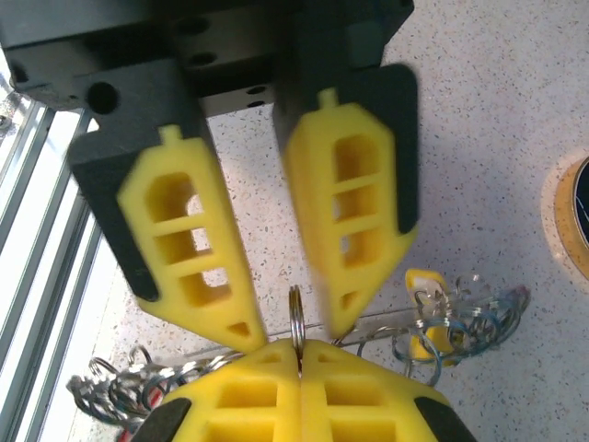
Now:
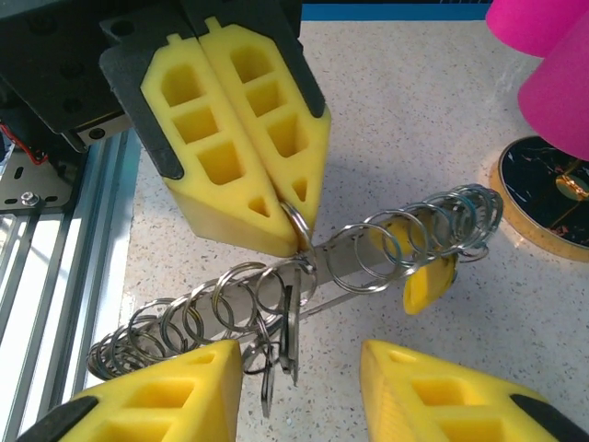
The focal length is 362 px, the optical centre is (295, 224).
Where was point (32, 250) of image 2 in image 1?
[48, 141]
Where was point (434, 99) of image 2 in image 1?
[533, 65]
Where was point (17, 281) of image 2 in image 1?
[30, 173]
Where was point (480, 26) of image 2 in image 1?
out of view
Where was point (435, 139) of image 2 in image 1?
[515, 118]
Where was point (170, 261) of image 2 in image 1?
hidden
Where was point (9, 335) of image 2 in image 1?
[17, 228]
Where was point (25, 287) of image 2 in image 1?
[36, 182]
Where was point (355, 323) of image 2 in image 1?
hidden
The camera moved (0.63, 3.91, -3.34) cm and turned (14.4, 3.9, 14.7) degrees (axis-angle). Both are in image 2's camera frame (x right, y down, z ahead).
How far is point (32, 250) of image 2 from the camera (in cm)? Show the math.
In image 1: (48, 141)
Lens distortion: small
Without the rotation = (48, 141) rotated by (-14.4, -3.9, -14.7) degrees = (9, 302)
Parallax in y = 302 - 250 = 52 px
Pixels from centre = 302 - 224 = 78 px
Depth = (focal length * move down - pixels from centre * move ahead) / parallax = (362 * 3.91 - 78 * (-3.34)) / 52 = (1415.42 - (-260.52)) / 52 = 1675.94 / 52 = 32.2 cm
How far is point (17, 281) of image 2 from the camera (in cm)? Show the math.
In image 1: (30, 173)
Lens distortion: small
Without the rotation = (30, 173) rotated by (-14.4, -3.9, -14.7) degrees = (-8, 341)
Parallax in y = 341 - 281 = 60 px
Pixels from centre = 341 - 224 = 117 px
Depth = (focal length * move down - pixels from centre * move ahead) / parallax = (362 * 3.91 - 117 * (-3.34)) / 60 = (1415.42 - (-390.78)) / 60 = 1806.2 / 60 = 30.1 cm
